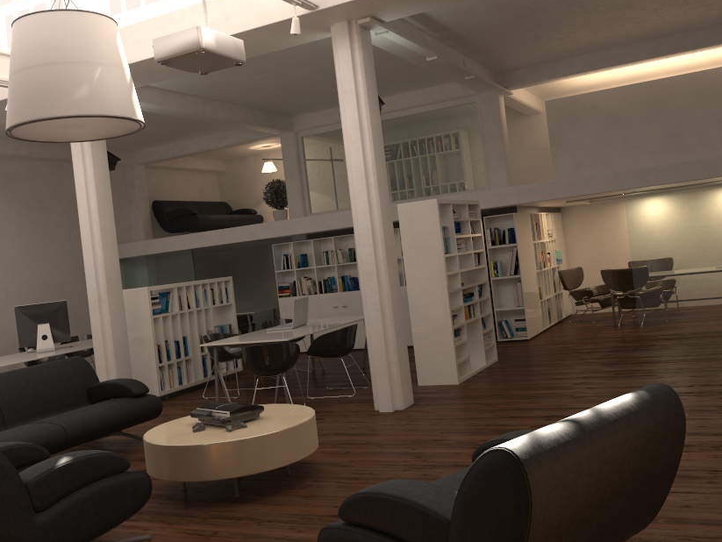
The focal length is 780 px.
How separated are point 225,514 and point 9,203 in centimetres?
1248

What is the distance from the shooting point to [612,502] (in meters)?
3.74

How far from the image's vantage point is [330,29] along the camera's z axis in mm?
10094

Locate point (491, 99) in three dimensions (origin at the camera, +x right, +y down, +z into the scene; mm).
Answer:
(2625, -3446, 15564)

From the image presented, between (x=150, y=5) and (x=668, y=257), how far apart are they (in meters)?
9.72

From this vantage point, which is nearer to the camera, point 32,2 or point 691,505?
point 691,505

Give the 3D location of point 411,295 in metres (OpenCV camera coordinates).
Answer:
(0.75, 0.37, 11.52)

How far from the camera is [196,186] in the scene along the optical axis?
22.5m

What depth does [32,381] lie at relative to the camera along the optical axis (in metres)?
9.35

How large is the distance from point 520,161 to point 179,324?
32.8 feet

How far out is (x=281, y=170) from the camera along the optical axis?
22.4 metres

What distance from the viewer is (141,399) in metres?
9.54

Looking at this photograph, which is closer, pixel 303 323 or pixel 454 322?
pixel 454 322

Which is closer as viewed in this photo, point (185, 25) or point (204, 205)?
point (185, 25)

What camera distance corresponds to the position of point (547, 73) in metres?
15.0

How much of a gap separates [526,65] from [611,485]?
12649 millimetres

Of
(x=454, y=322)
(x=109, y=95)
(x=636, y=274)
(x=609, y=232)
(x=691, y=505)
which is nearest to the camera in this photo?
(x=691, y=505)

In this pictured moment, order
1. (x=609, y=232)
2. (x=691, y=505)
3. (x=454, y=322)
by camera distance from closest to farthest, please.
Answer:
(x=691, y=505) < (x=454, y=322) < (x=609, y=232)

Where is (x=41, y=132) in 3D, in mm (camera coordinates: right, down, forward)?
(-3296, -1426, 7954)

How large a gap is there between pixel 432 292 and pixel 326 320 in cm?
292

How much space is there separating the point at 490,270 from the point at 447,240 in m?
3.79

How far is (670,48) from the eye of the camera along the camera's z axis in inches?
554

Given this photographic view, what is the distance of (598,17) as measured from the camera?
40.2 feet
